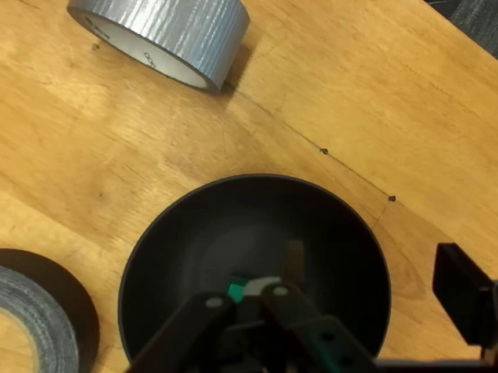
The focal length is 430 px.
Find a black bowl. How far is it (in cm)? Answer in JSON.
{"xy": [264, 203], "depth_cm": 30.4}
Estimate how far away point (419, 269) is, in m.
0.355
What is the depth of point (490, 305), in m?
0.121
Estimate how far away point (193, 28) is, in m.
0.239
